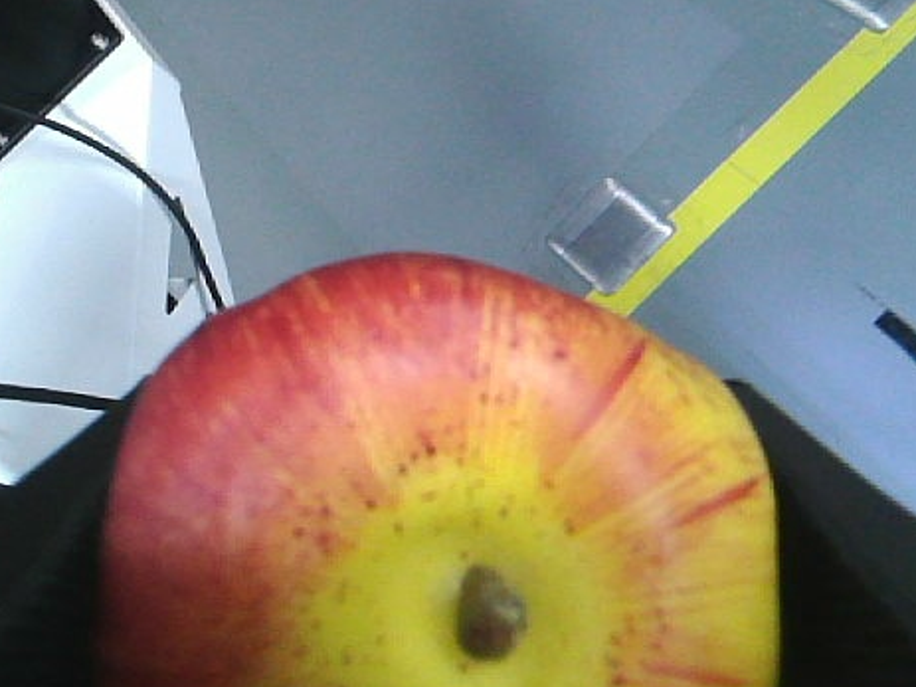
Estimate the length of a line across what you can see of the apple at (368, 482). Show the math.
Real size ≈ 6.1 cm
Edge pixels: (113, 482), (768, 482)
Size in the image = 768 - 113 = 655 px
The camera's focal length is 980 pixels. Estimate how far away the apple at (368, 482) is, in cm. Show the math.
Depth = focal length × real size / size in the image = 980 × 6.1 / 655 = 9.1 cm
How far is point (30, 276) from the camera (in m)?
0.50
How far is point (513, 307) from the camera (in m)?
0.10
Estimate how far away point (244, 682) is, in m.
0.08
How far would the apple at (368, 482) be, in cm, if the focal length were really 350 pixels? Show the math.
Depth = focal length × real size / size in the image = 350 × 6.1 / 655 = 3.3 cm
